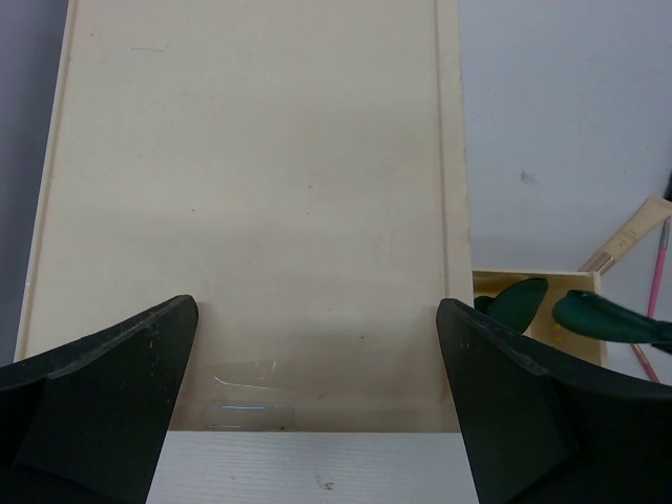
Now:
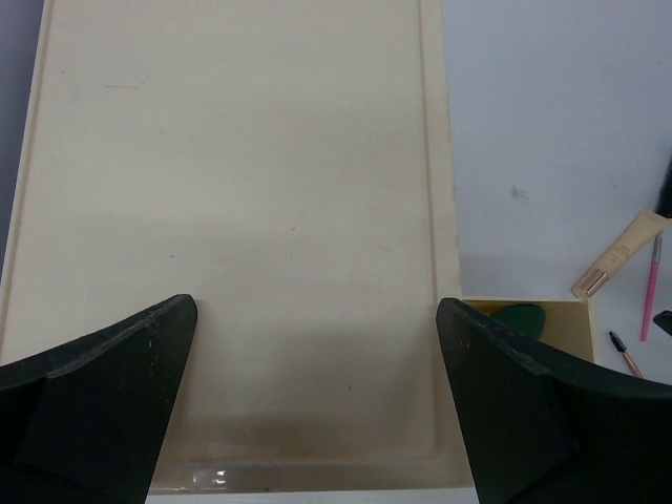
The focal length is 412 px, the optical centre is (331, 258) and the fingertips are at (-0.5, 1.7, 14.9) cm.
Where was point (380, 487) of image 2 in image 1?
[386, 430]
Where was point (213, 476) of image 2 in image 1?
[231, 414]
